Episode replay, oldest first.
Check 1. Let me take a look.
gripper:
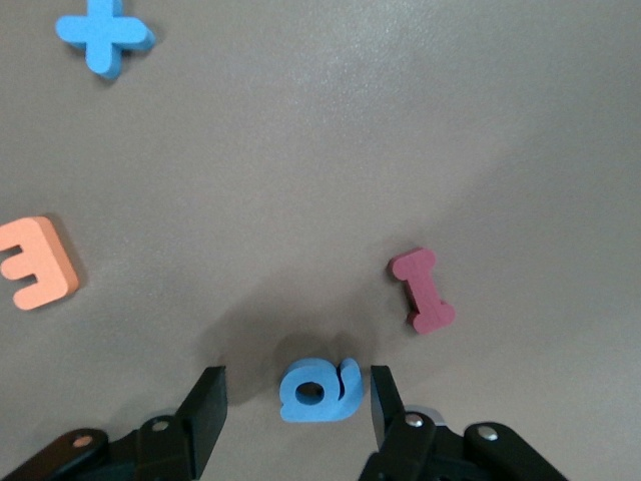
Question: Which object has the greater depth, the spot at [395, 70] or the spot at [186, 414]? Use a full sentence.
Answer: In this photo, of the spot at [395, 70] and the spot at [186, 414], the more distant one is the spot at [395, 70].

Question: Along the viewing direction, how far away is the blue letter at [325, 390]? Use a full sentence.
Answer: The estimated depth of the blue letter at [325, 390] from the camera is 5.9 inches.

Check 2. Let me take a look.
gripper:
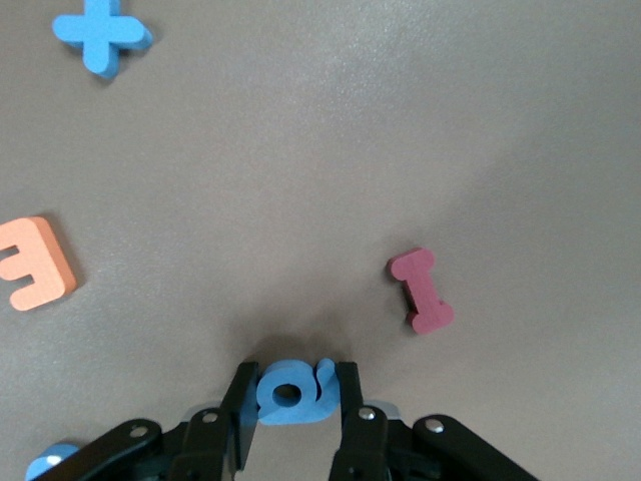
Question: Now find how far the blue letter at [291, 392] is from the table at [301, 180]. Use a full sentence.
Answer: The blue letter at [291, 392] lies at a distance from the table at [301, 180] of about 3.4 inches.

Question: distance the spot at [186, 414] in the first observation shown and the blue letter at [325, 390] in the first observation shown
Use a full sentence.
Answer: distance from the spot at [186, 414] in the first observation shown to the blue letter at [325, 390] in the first observation shown is roughly 2.1 inches

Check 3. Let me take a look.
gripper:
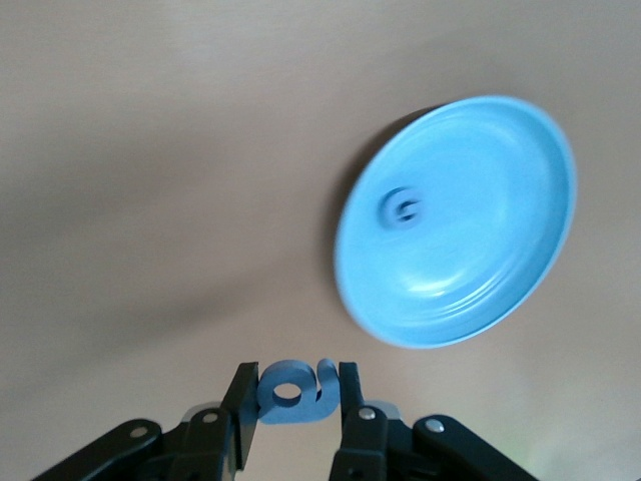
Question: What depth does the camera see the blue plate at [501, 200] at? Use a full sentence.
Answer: From the viewpoint of this photo, the blue plate at [501, 200] is 12.0 inches away.

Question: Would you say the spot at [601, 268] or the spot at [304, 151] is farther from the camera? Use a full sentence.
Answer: In terms of distance to the camera, between the spot at [601, 268] and the spot at [304, 151] the larger belongs to the spot at [601, 268].

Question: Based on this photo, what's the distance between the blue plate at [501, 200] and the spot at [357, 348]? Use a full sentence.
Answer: The blue plate at [501, 200] and the spot at [357, 348] sit about 6.6 inches from each other.

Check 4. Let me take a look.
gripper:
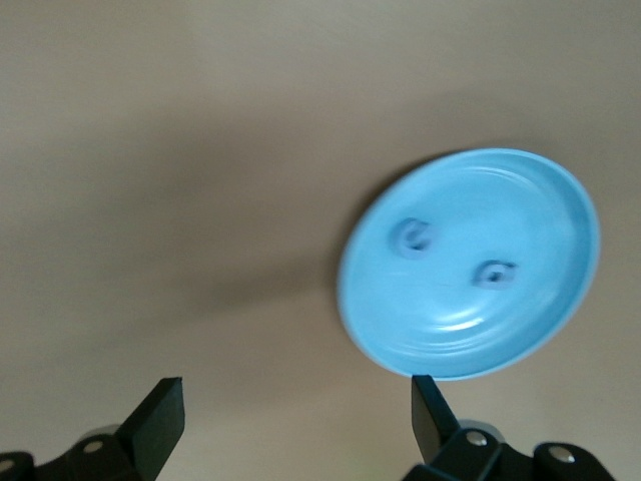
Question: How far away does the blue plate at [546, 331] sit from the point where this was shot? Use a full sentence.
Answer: The z-distance from the camera to the blue plate at [546, 331] is 12.7 inches.

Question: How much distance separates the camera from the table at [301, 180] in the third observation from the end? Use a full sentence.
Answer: The table at [301, 180] in the third observation from the end appears at a camera distance of 5.9 inches.

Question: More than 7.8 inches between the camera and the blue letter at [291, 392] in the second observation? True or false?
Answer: False

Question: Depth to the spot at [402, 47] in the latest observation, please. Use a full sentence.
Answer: The z-distance from the camera to the spot at [402, 47] in the latest observation is 9.5 inches.

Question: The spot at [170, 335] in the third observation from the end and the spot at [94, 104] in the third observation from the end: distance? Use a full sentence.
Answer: Taking depth into account, the spot at [170, 335] in the third observation from the end and the spot at [94, 104] in the third observation from the end are 3.6 inches apart.

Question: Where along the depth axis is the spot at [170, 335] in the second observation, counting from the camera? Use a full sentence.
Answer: The camera is separated from the spot at [170, 335] in the second observation by 6.0 inches.

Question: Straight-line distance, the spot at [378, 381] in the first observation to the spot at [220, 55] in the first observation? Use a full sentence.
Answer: distance from the spot at [378, 381] in the first observation to the spot at [220, 55] in the first observation is roughly 5.2 inches

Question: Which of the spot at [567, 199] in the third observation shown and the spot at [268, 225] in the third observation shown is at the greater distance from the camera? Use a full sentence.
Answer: Out of the spot at [567, 199] in the third observation shown and the spot at [268, 225] in the third observation shown, the one further from the camera is the spot at [567, 199] in the third observation shown.

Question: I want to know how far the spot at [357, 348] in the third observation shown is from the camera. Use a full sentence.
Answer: The distance from the camera to the spot at [357, 348] in the third observation shown is 13.0 inches.

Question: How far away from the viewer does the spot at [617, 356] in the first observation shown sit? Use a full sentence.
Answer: The z-distance from the camera to the spot at [617, 356] in the first observation shown is 6.5 inches.

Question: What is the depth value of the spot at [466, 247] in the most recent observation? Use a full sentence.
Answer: From the lens, the spot at [466, 247] in the most recent observation is about 11.8 inches away.

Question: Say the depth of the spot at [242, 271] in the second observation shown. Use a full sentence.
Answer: The depth of the spot at [242, 271] in the second observation shown is 6.0 inches.

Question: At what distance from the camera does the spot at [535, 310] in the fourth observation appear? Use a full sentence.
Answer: The estimated depth of the spot at [535, 310] in the fourth observation from the camera is 12.8 inches.

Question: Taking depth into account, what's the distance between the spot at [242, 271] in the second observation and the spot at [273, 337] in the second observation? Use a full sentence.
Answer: The direct distance between the spot at [242, 271] in the second observation and the spot at [273, 337] in the second observation works out to 1.2 inches.

